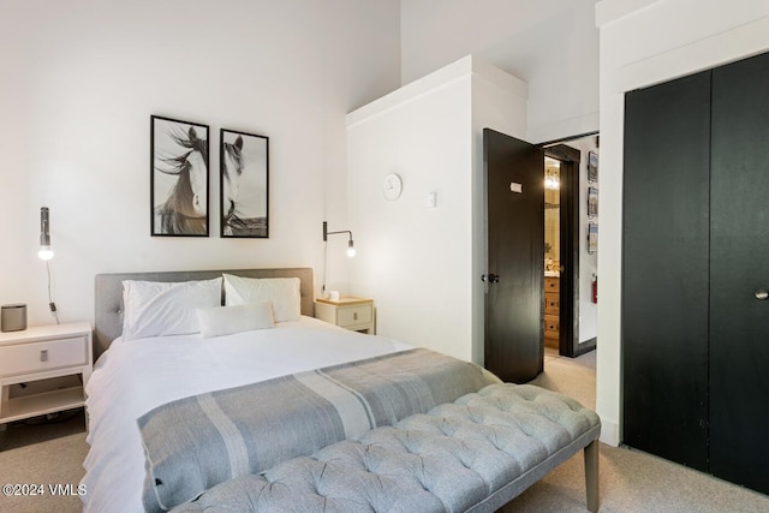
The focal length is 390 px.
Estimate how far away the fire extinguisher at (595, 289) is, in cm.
456.2
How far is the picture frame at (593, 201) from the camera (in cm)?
457.8
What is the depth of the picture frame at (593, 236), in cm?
452.3
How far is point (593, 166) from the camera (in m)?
4.59
